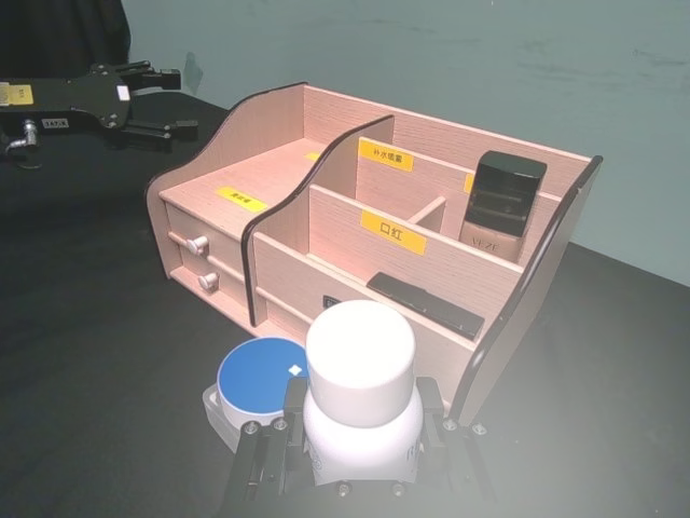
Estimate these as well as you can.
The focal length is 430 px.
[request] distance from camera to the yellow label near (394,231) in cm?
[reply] 27.6 cm
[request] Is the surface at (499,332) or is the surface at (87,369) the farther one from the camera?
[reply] the surface at (87,369)
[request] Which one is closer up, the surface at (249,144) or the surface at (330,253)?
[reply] the surface at (330,253)
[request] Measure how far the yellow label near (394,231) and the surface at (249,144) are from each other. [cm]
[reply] 18.8 cm
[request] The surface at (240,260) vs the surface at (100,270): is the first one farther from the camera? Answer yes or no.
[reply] no
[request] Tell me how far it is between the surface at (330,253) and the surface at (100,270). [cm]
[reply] 22.1 cm
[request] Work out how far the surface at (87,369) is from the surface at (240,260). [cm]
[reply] 13.1 cm
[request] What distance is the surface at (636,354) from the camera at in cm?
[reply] 32.5 cm
